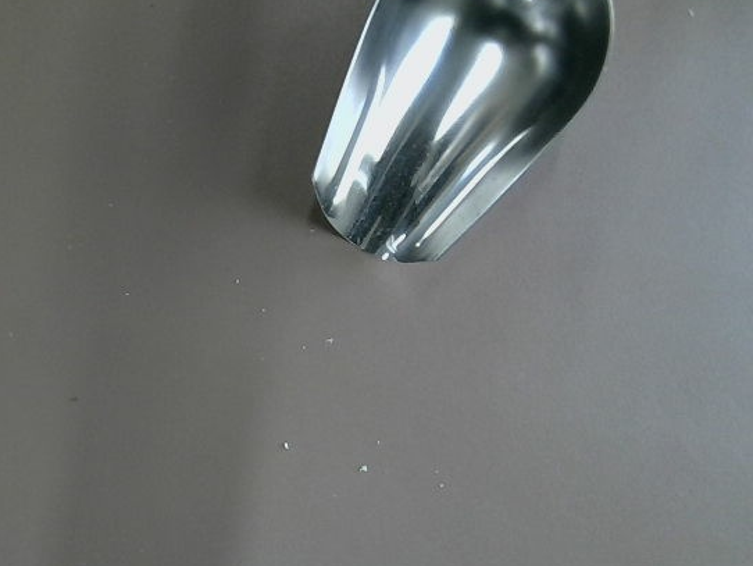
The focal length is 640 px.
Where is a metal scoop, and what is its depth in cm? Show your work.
Location: (467, 75)
Opposite edges: (351, 68), (548, 141)
Span in pixels = √((548 - 351)² + (141 - 68)²) = 210 px
Physical span ≈ 9.2 cm
Distance from the camera = focal length · physical span / span in pixels = 640 · 9.2 / 210 = 28.0 cm
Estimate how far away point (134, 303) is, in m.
0.32
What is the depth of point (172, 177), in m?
0.31
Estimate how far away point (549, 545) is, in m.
0.31
